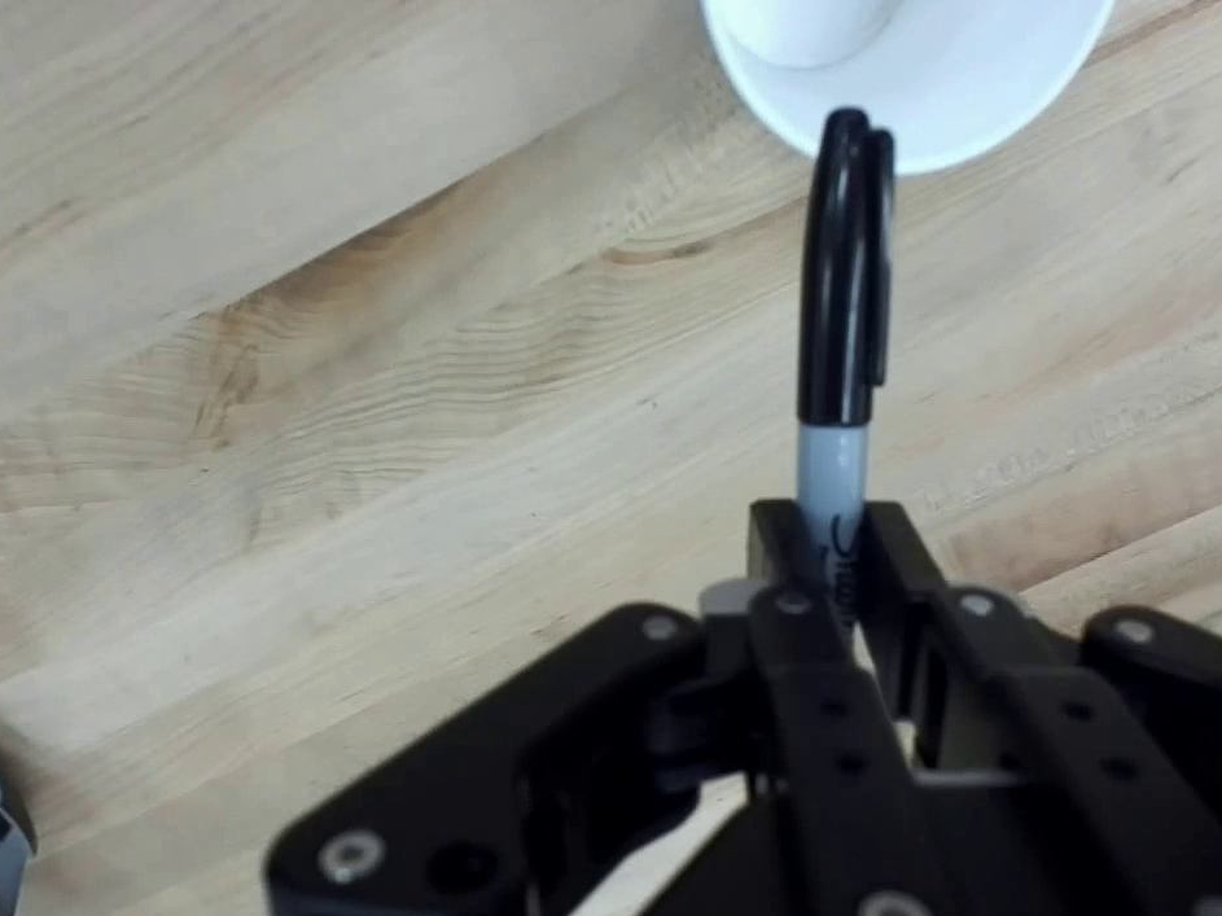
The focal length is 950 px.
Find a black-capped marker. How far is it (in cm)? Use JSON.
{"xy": [833, 350], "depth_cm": 15.2}
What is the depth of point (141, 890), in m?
0.44
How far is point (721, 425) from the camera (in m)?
0.35
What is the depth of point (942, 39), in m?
0.26
